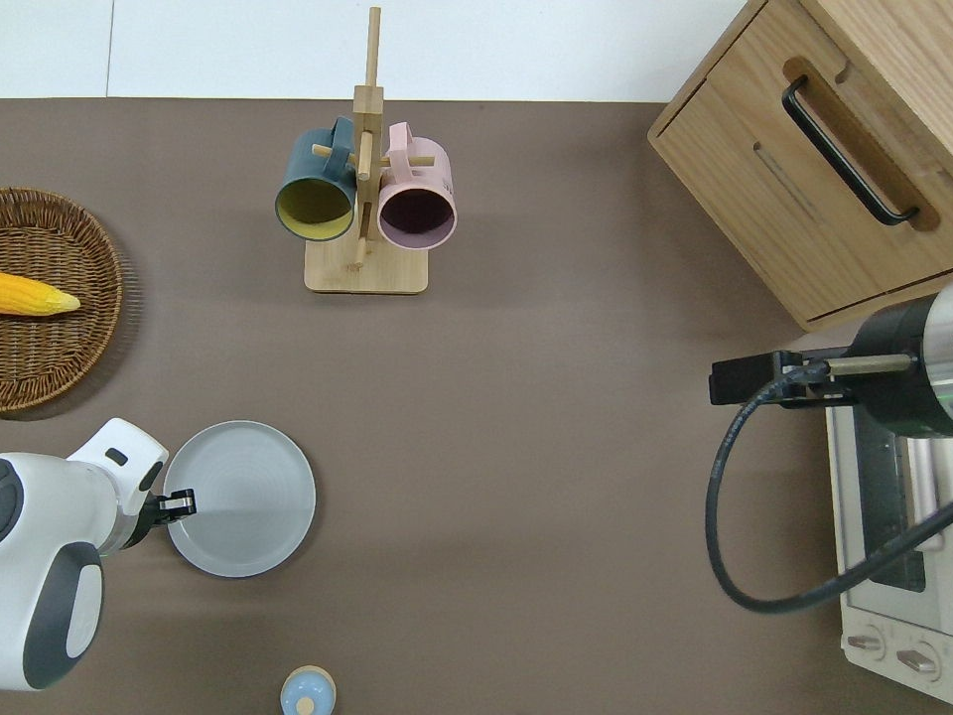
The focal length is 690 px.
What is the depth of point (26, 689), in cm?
50.3
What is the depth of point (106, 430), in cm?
64.6
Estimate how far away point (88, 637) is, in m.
0.547
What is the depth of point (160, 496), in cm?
72.0
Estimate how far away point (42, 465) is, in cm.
52.5
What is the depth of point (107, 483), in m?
0.604
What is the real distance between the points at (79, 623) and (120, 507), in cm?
10.8
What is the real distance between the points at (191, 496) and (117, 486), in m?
0.133
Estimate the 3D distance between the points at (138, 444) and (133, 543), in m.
0.116
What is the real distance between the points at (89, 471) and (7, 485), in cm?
10.9
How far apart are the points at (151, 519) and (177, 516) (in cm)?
7.3
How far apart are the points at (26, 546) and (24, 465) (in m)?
0.059
